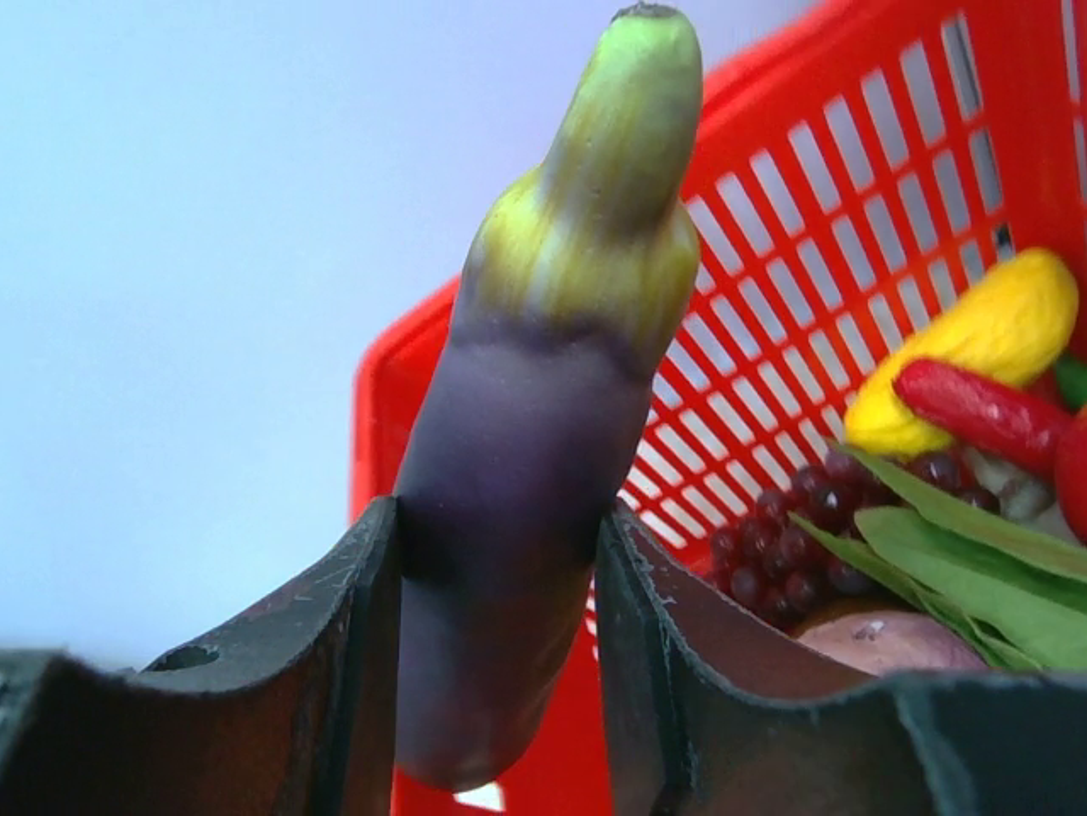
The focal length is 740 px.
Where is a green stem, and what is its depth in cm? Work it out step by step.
Location: (634, 128)
Opposite edges: (575, 93), (692, 144)
Size in the image = sqrt((692 - 575)**2 + (144 - 93)**2) = 128 px
Physical size ~ 1.6 cm
Depth = focal length * physical size / size in the image = 740 * 1.6 / 128 = 9.2 cm
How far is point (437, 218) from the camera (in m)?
0.444
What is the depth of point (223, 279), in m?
0.455
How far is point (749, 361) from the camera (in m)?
0.363
